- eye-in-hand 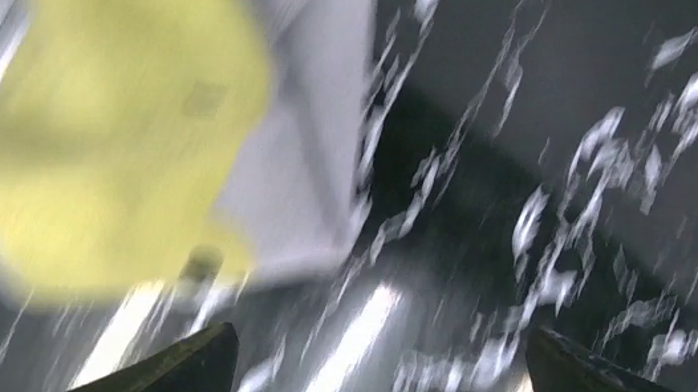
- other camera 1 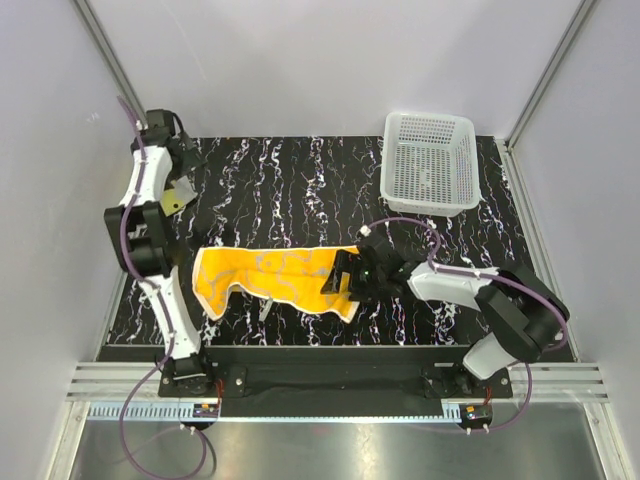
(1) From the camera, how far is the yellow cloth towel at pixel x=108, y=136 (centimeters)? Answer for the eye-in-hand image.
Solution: Around 18.5cm
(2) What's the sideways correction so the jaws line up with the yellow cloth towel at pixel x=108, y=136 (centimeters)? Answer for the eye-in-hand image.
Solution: Left: 10.0cm
